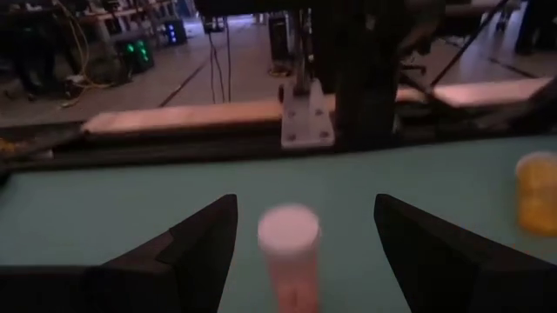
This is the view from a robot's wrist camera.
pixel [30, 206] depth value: 25.0 cm.
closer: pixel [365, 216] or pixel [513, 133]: Pixel [365, 216].
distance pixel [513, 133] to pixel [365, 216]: 18.1 cm.
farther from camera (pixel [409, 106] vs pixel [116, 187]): Pixel [409, 106].
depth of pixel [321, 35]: 23.9 cm.
